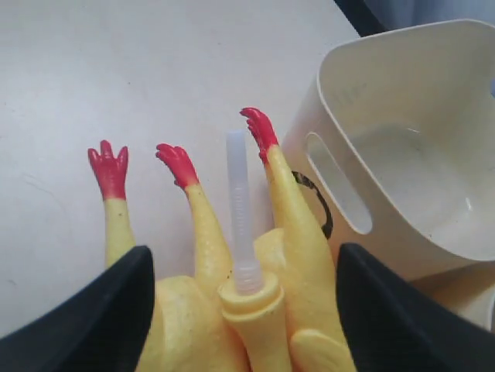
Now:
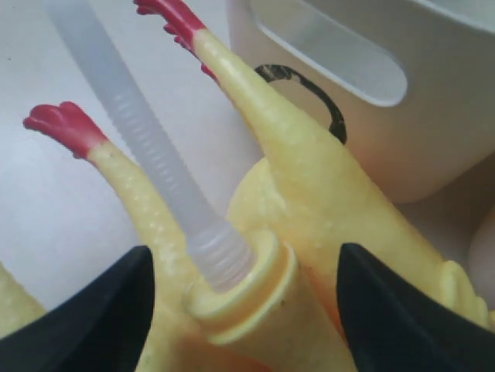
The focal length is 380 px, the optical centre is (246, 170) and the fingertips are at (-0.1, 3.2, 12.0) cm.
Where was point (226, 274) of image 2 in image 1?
[247, 287]
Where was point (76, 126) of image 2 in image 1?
[184, 167]
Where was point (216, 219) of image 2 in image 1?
[253, 258]
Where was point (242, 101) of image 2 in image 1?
[284, 195]
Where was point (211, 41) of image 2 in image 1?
[279, 154]
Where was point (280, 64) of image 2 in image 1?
[309, 179]
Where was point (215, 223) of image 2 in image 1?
[252, 259]
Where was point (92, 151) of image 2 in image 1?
[189, 186]
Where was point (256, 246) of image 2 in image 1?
[266, 279]
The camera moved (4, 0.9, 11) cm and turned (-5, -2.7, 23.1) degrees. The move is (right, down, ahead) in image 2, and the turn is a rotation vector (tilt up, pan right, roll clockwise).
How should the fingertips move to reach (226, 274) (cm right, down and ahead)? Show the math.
In image 1: (247, 287)
Lens distortion: small
Corrected for the turn = (247, 287) rotated by (5, 2.7, -23.1) degrees = (303, 240)
Parallax in x = 303 - 226 = 77 px
Pixels from centre = 303 - 246 = 57 px
Depth = (focal length × move right - pixels from centre × move ahead) / parallax = (380 × 4 - 57 × 11) / 77 = (1520 - 627) / 77 = 893 / 77 = 11.6 cm
Right of the camera = (x - centre x) × depth / focal length = (226 - 246) × 11.6 / 380 = -0.6 cm
Down from the camera = (y - centre y) × depth / focal length = (274 - 170) × 11.6 / 380 = 3.2 cm
Offset = (right, down, depth) - fingertips = (-0.6, 3.2, 11.6) - (-0.1, 3.2, 12.0) = (-0.5, 0.0, -0.4) cm
Between the fingers? yes
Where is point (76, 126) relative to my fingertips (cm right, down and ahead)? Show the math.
In image 1: (184, 167)
Lens distortion: small
Corrected for the turn = (184, 167) rotated by (5, 2.7, -23.1) degrees = (199, 156)
Parallax in x = 199 - 76 = 123 px
Pixels from centre = 199 - 246 = -47 px
Depth = (focal length × move right - pixels from centre × move ahead) / parallax = (380 × 4 - (-47) × 11) / 123 = (1520 - (-517)) / 123 = 2037 / 123 = 16.6 cm
Right of the camera = (x - centre x) × depth / focal length = (76 - 246) × 16.6 / 380 = -7.4 cm
Down from the camera = (y - centre y) × depth / focal length = (126 - 170) × 16.6 / 380 = -1.9 cm
Offset = (right, down, depth) - fingertips = (-7.4, -1.9, 16.6) - (-0.1, 3.2, 12.0) = (-7.3, -5.1, 4.6) cm
Between the fingers? no
